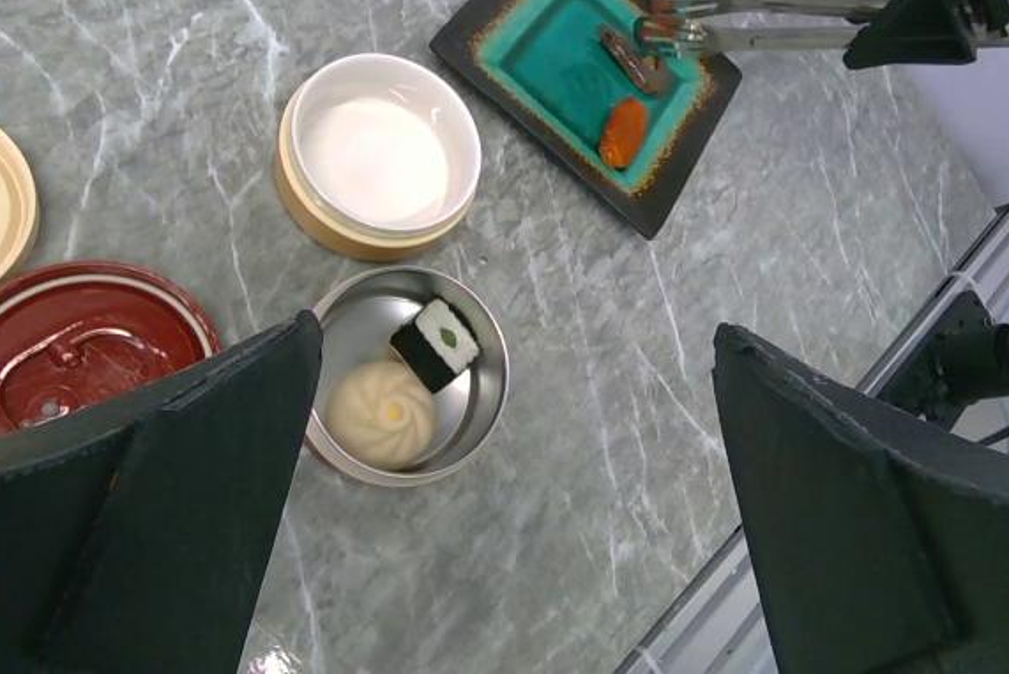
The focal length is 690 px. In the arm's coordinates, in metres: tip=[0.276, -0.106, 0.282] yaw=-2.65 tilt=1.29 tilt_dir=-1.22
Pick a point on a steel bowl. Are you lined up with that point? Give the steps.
Steel bowl: pixel (361, 312)
Where the gripper would land, going straight down: (329, 439)
Gap right in the image ≈ 0.014 m
Gap up in the image ≈ 0.075 m
Image right, in the arm's axes = (cos(yaw), sin(yaw)) = (cos(-2.65), sin(-2.65)) = (-0.882, -0.472)
Image up, in the arm's axes = (-sin(yaw), cos(yaw)) = (0.472, -0.882)
Move = gap right × image right + gap up × image up = 0.014 × (-0.882, -0.472) + 0.075 × (0.472, -0.882) = (0.023, -0.073) m
New position = tip + move = (0.276, -0.106) + (0.023, -0.073) = (0.299, -0.179) m
Distance to move = √(0.023² + (-0.073)²) = 0.077 m
Lined up (within 0.02 m)? 0.077 ≥ 0.02, so no
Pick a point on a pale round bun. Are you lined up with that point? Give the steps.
Pale round bun: pixel (380, 409)
Where the gripper would land, going straight down: (329, 439)
Gap right in the image ≈ 0.024 m
Gap up in the image ≈ 0.018 m
Image right, in the arm's axes = (cos(yaw), sin(yaw)) = (cos(-2.65), sin(-2.65)) = (-0.882, -0.472)
Image up, in the arm's axes = (-sin(yaw), cos(yaw)) = (0.472, -0.882)
Move = gap right × image right + gap up × image up = 0.024 × (-0.882, -0.472) + 0.018 × (0.472, -0.882) = (-0.013, -0.027) m
New position = tip + move = (0.276, -0.106) + (-0.013, -0.027) = (0.263, -0.133) m
Distance to move = √((-0.013)² + (-0.027)²) = 0.030 m
Lined up (within 0.02 m)? 0.030 ≥ 0.02, so no
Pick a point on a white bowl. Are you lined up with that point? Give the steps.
White bowl: pixel (386, 135)
Where the gripper would land, going straight down: (329, 439)
Gap right in the image ≈ 0.017 m
Gap up in the image ≈ 0.188 m
Image right, in the arm's axes = (cos(yaw), sin(yaw)) = (cos(-2.65), sin(-2.65)) = (-0.882, -0.472)
Image up, in the arm's axes = (-sin(yaw), cos(yaw)) = (0.472, -0.882)
Move = gap right × image right + gap up × image up = 0.017 × (-0.882, -0.472) + 0.188 × (0.472, -0.882) = (0.074, -0.174) m
New position = tip + move = (0.276, -0.106) + (0.074, -0.174) = (0.350, -0.280) m
Distance to move = √(0.074² + (-0.174)²) = 0.189 m
Lined up (within 0.02 m)? 0.189 ≥ 0.02, so no
